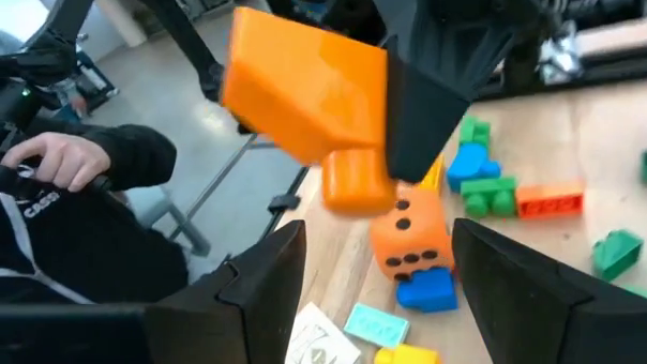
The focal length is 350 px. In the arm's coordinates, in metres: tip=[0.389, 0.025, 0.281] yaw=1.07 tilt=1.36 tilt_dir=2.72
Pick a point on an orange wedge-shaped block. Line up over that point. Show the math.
Orange wedge-shaped block: pixel (305, 75)
Going straight down, the gripper lands at: (377, 231)
Offset right in the picture ≈ -0.006 m
Offset up in the picture ≈ 0.019 m
Picture right, in the arm's axes = (cos(yaw), sin(yaw)) = (cos(1.07), sin(1.07)) = (0.480, 0.877)
Picture up, in the arm's axes = (-sin(yaw), cos(yaw)) = (-0.877, 0.480)
Move = offset right × picture right + offset up × picture up = -0.006 × (0.480, 0.877) + 0.019 × (-0.877, 0.480) = (-0.020, 0.004) m
New position = tip + move = (0.389, 0.025) + (-0.020, 0.004) = (0.369, 0.029) m
Distance to move = √((-0.020)² + 0.004²) = 0.02040 m
Already lined up (within 0.02 m)? 0.02040 ≥ 0.02, so no
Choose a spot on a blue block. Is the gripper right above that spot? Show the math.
Blue block: pixel (426, 293)
Going straight down, the gripper lands at: (377, 231)
Offset right in the picture ≈ -0.006 m, after correcting for the viewing angle (in raw pixels, the point is right of the landing spot)
Offset up in the picture ≈ 0.143 m, after correcting for the viewing angle (in raw pixels, the point is below the landing spot)
Picture right, in the arm's axes = (cos(yaw), sin(yaw)) = (cos(1.07), sin(1.07)) = (0.480, 0.877)
Picture up, in the arm's axes = (-sin(yaw), cos(yaw)) = (-0.877, 0.480)
Move = offset right × picture right + offset up × picture up = -0.006 × (0.480, 0.877) + 0.143 × (-0.877, 0.480) = (-0.128, 0.063) m
New position = tip + move = (0.389, 0.025) + (-0.128, 0.063) = (0.261, 0.088) m
Distance to move = √((-0.128)² + 0.063²) = 0.143 m
Lined up (within 0.02 m)? 0.143 ≥ 0.02, so no
